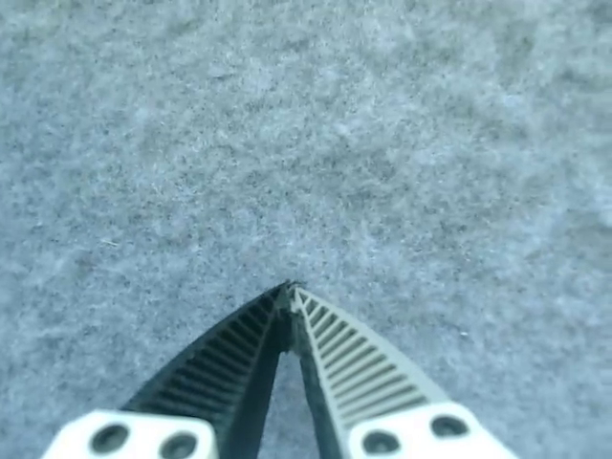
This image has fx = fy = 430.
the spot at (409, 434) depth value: 0.073m
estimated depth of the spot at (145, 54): 0.154m
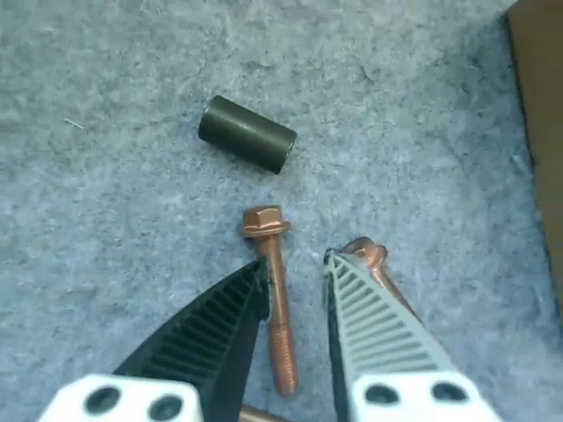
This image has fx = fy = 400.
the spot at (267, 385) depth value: 0.160m
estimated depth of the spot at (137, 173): 0.158m
